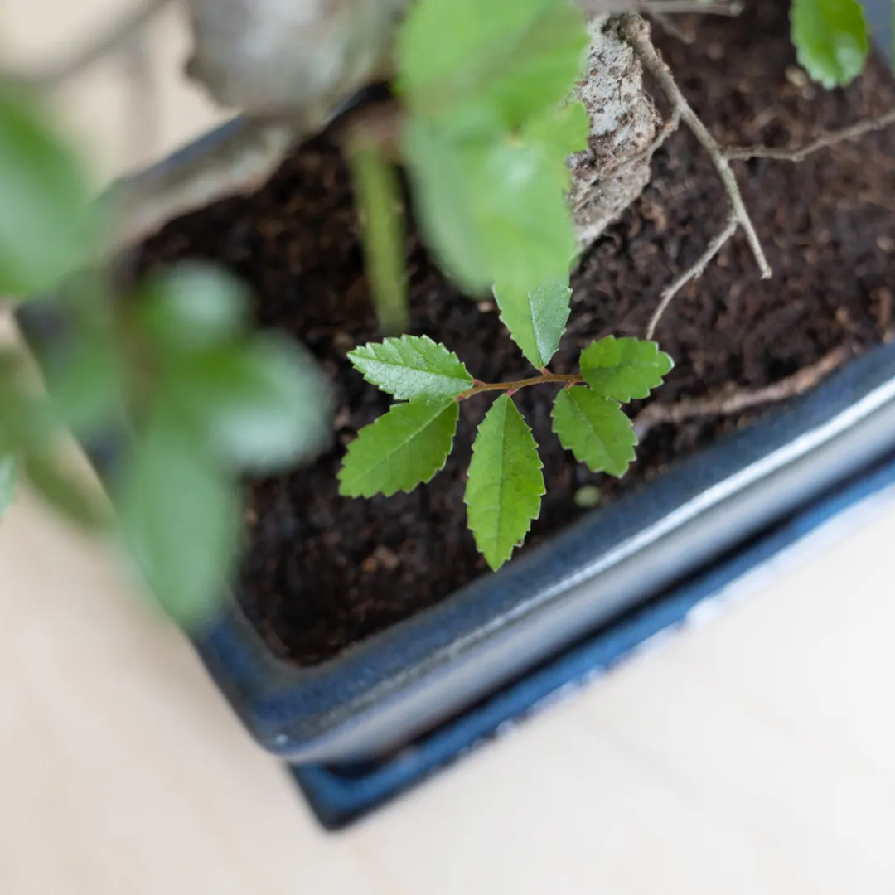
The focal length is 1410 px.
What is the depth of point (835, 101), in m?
0.30
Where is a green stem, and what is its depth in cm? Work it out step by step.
Pixel: (521, 384)
Edge pixels: (457, 394), (582, 376)
Size in the image = √((582 - 457)² + (394 - 376)²) = 126 px
True size ≈ 1.9 cm
Distance from the camera = focal length × true size / size in the image = 1410 × 1.9 / 126 = 21.3 cm
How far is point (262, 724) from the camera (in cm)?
24.3
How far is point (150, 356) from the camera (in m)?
0.14
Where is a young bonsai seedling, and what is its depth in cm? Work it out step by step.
Pixel: (503, 424)
Edge pixels: (345, 459), (672, 365)
Size in the image = √((672 - 345)² + (459 - 365)²) = 340 px
True size ≈ 5.1 cm
Distance from the camera = focal length × true size / size in the image = 1410 × 5.1 / 340 = 21.1 cm
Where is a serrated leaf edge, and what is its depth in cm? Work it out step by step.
Pixel: (538, 495)
Edge pixels: (495, 571), (513, 401)
Size in the image = √((513 - 495)² + (571 - 401)²) = 171 px
True size ≈ 2.5 cm
Distance from the camera = focal length × true size / size in the image = 1410 × 2.5 / 171 = 20.6 cm
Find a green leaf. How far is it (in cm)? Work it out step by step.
Pixel: (178, 520)
Edge pixels: (155, 414), (200, 620)
Size in the image = √((200 - 155)² + (620 - 414)²) = 211 px
True size ≈ 2.0 cm
Distance from the camera = focal length × true size / size in the image = 1410 × 2.0 / 211 = 13.4 cm
